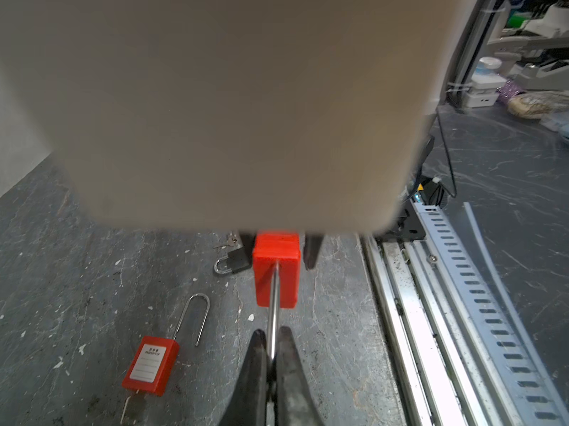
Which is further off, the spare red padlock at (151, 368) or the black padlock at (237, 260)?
the black padlock
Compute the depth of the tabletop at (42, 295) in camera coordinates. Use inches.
12.8 inches
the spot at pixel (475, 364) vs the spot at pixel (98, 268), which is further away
the spot at pixel (98, 268)
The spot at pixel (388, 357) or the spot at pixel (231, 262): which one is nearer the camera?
the spot at pixel (388, 357)
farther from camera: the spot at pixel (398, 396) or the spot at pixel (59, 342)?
the spot at pixel (59, 342)
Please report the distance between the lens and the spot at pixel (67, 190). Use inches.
18.4 inches
